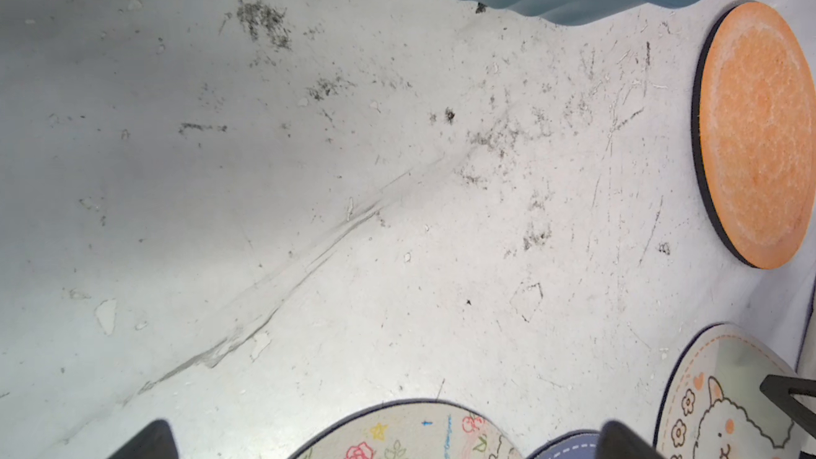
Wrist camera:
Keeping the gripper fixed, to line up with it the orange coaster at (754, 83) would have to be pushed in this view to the left.
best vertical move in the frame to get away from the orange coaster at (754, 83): down
